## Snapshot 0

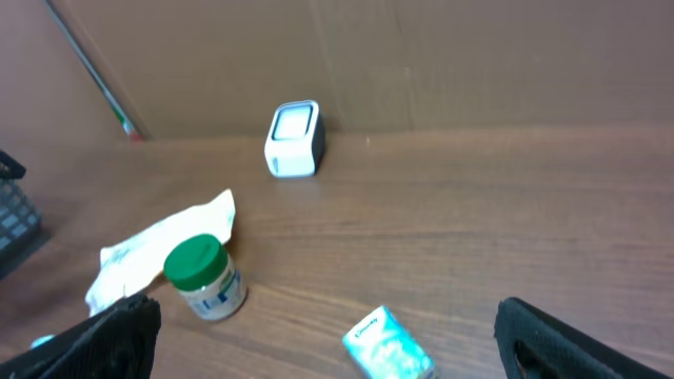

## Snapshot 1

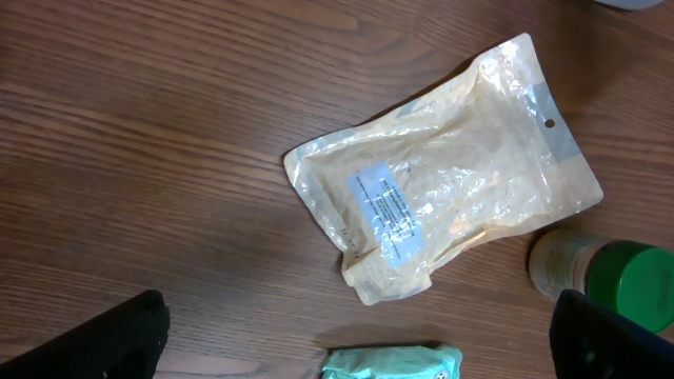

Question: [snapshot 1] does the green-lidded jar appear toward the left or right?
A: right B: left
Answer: A

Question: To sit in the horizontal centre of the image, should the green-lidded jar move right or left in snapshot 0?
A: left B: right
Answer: B

